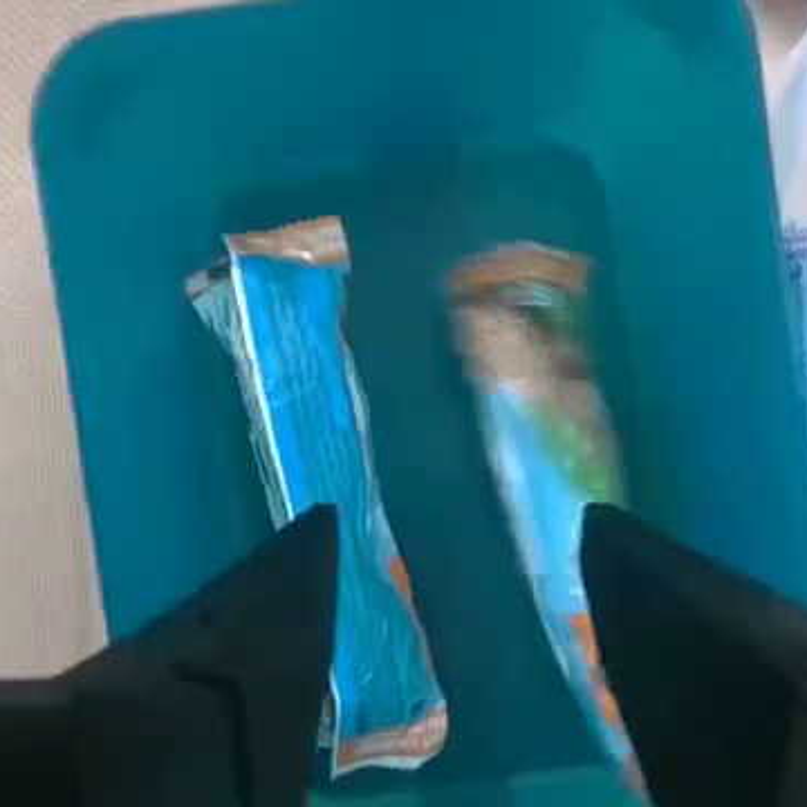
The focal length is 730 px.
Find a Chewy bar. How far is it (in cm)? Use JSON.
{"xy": [267, 299], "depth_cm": 17.3}
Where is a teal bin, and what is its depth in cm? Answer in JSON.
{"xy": [467, 122], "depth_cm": 17.7}
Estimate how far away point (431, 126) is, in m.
0.177
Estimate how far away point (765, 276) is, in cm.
13.2
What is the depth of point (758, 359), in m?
0.138
